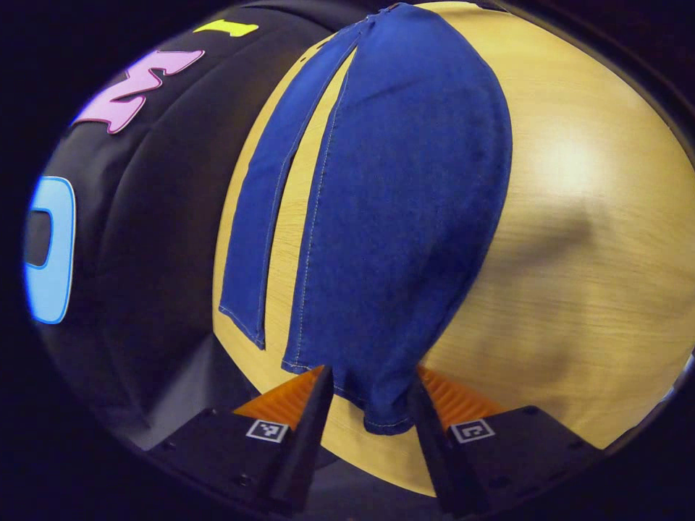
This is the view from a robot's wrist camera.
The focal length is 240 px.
Q1. Am I right that pixel (372, 210) is closer to the camera than pixel (520, 196), or not?
A1. no

Q2. What is the Euclidean distance between pixel (198, 335) and pixel (489, 121)? Reply in plain English.
A2. Around 71.6 cm, point to point.

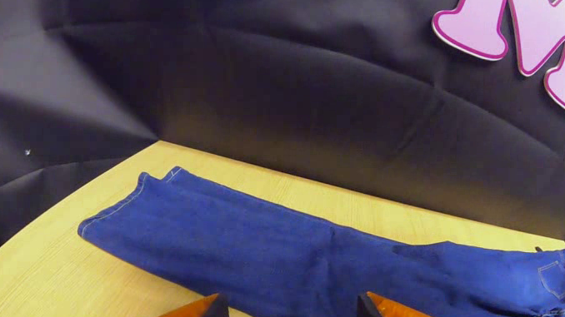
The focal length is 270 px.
Q3. Am I right that pixel (204, 135) is closer to the camera than pixel (213, 205), or not?
A3. no

Q4. What is the Euclidean distance between pixel (375, 152) and pixel (383, 290)? Reply in plain English.
A4. Around 24.1 cm, point to point.

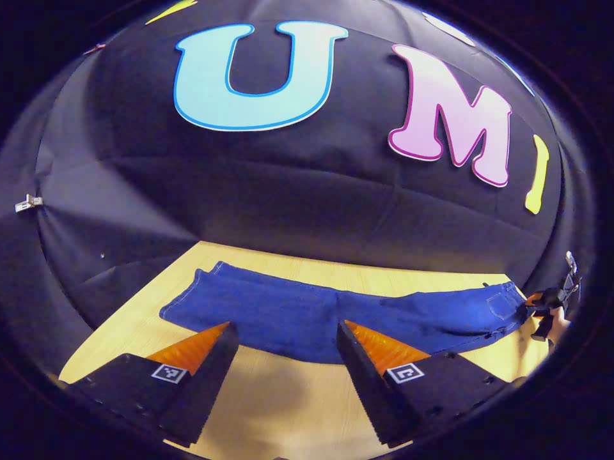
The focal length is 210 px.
Q5. Am I right that pixel (445, 186) is closer to the camera than pixel (272, 119), or not?
A5. no

Q6. What is the Euclidean distance between pixel (240, 337) and pixel (208, 229)? Reply in plain English.
A6. Around 33.3 cm, point to point.

